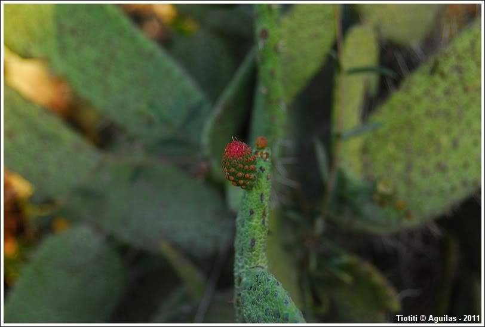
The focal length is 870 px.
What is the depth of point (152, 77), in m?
0.88
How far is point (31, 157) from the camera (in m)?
0.90
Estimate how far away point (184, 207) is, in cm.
90.0
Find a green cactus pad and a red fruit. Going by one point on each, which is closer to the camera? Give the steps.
Green cactus pad: at (430, 133), depth ≈ 82.4 cm
Red fruit: at (239, 164), depth ≈ 55.8 cm
Compare the depths: 55.8 < 82.4
Closer: red fruit
